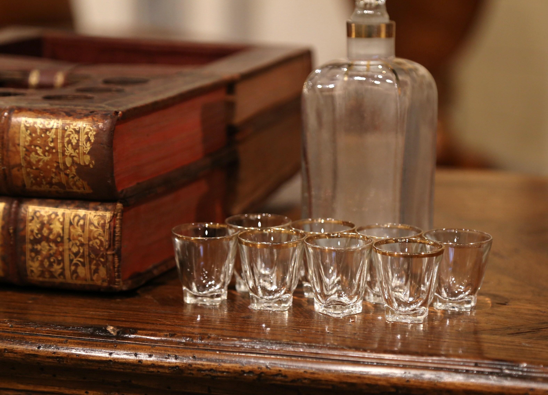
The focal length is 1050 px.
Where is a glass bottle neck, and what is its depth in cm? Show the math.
Position in the image: (370, 48)
Edge pixels: (347, 48), (394, 47)
Size in pixels = sqrt((394 - 347)^2 + (48 - 47)^2) = 47 px
Real size: about 3.2 cm
Distance = focal length * real size / size in pixels = 1050 * 3.2 / 47 = 71.5 cm
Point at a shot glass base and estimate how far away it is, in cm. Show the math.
Position in the image: (338, 309)
Edge pixels: (314, 308), (361, 309)
Size in pixels = sqrt((361 - 314)^2 + (309 - 308)^2) = 47 px
Real size: about 2.9 cm
Distance = focal length * real size / size in pixels = 1050 * 2.9 / 47 = 64.8 cm
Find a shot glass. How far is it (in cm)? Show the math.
Position in the image: (406, 276)
Edge pixels: (405, 321), (408, 238)
Size in pixels = sqrt((408 - 405)^2 + (321 - 238)^2) = 83 px
Real size: about 5.0 cm
Distance = focal length * real size / size in pixels = 1050 * 5.0 / 83 = 63.3 cm
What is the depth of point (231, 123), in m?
0.82
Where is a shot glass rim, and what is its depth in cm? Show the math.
Position in the image: (461, 244)
Edge pixels: (422, 235), (492, 240)
Size in pixels = sqrt((492 - 422)^2 + (240 - 235)^2) = 70 px
Real size: about 4.3 cm
Distance = focal length * real size / size in pixels = 1050 * 4.3 / 70 = 64.5 cm
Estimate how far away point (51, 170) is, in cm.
66.5
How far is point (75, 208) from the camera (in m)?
0.67
